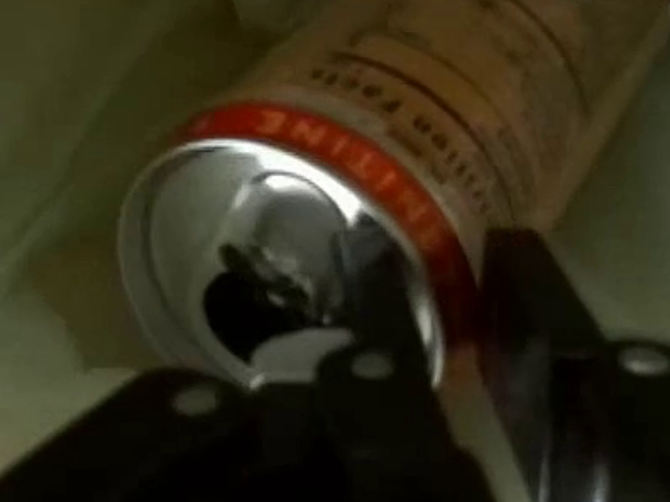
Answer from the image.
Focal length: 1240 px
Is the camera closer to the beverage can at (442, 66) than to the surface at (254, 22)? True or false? True
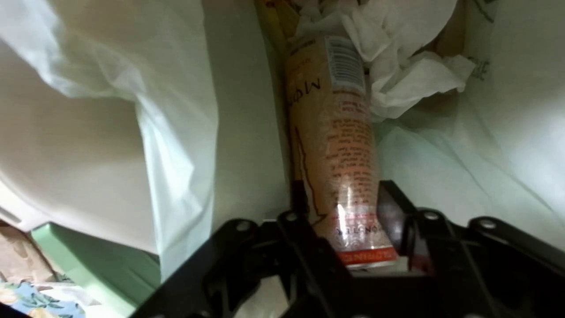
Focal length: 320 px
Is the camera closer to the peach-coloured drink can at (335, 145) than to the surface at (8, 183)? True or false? False
